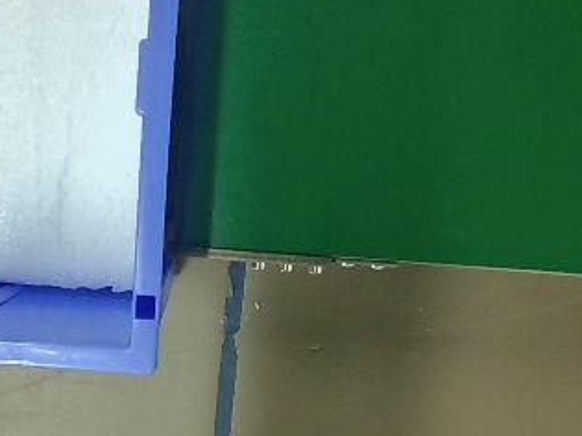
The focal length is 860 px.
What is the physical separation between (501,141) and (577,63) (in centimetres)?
5.0

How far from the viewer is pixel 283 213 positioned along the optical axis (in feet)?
1.394

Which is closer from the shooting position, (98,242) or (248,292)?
(98,242)

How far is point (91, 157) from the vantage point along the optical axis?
1.484 ft

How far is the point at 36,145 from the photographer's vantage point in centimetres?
44.9

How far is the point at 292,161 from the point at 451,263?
0.093 meters

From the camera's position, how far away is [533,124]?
1.427ft

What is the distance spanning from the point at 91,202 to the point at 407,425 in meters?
0.229

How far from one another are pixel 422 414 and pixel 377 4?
9.39 inches

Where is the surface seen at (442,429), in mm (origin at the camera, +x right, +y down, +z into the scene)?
(90, 127, 517)

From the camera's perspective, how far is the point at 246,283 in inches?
19.72

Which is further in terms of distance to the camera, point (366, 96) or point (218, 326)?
point (218, 326)

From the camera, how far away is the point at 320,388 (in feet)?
1.669

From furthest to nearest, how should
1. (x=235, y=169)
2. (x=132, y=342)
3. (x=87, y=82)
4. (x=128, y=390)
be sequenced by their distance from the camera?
(x=128, y=390), (x=87, y=82), (x=235, y=169), (x=132, y=342)

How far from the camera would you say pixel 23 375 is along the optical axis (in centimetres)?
49.2

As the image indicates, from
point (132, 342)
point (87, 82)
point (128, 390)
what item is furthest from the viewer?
point (128, 390)

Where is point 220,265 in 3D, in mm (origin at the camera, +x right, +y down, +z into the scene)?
(-41, 27, 499)

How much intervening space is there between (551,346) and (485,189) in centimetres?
13.6

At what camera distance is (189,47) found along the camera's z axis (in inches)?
16.35

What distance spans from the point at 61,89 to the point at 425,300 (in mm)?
238

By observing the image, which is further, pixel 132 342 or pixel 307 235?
pixel 307 235

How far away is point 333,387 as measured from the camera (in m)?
0.509

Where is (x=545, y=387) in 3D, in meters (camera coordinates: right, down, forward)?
(0.150, 0.101, 0.520)
